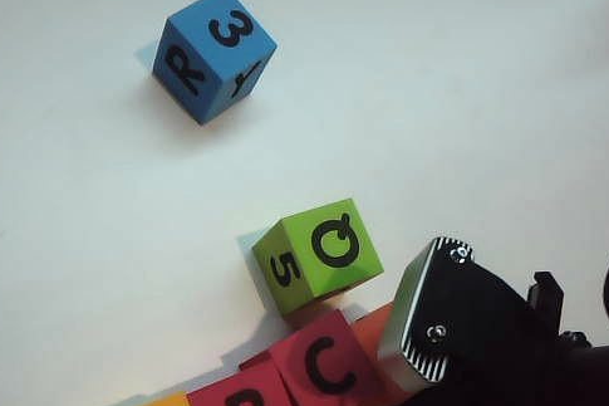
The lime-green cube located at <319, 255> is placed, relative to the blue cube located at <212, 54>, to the right in this shot.
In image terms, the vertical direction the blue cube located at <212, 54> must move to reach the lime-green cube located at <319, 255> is down.
